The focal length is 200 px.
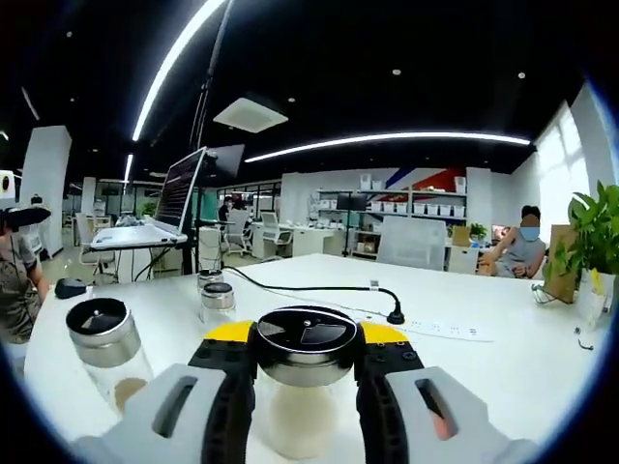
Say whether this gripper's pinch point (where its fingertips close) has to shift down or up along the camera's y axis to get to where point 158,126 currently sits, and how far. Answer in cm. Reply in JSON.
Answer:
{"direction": "up", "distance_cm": 47.1}

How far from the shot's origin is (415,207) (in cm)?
438.7

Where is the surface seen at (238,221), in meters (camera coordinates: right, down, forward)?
(-0.940, -0.129, 2.653)

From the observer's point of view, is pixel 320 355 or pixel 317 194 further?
pixel 317 194

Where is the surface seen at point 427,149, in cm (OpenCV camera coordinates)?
(282.1, -192.9, 391.2)

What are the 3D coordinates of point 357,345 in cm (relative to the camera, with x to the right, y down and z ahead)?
(2.4, 5.5, 8.6)

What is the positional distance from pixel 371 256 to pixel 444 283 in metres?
4.538

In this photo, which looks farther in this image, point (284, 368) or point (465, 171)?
point (465, 171)

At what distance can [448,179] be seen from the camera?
404.0cm

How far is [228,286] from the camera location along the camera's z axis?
0.252m

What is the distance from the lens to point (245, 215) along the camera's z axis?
2.700 m

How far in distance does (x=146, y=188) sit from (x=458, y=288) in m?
5.719

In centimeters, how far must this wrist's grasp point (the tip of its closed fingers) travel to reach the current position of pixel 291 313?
2.6

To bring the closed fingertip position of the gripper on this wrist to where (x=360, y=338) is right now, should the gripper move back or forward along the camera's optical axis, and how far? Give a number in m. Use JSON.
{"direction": "back", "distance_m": 0.041}

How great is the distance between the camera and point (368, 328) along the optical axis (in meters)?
0.094

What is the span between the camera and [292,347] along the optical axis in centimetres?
8.3

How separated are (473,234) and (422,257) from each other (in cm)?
190.2

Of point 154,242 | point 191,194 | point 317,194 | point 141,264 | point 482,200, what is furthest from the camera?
point 317,194

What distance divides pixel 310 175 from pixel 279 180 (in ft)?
3.349

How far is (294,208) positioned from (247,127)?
2.924 m

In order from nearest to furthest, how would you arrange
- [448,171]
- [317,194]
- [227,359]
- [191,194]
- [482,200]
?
1. [227,359]
2. [191,194]
3. [482,200]
4. [448,171]
5. [317,194]

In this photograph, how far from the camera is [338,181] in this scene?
550.0cm

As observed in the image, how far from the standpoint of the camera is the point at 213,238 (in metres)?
2.021

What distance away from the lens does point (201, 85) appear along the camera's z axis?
1.168ft

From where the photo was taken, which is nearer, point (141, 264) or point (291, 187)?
point (141, 264)

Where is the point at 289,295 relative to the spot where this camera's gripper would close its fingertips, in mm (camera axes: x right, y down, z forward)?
(-55, 100, 350)

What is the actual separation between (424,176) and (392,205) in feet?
3.836
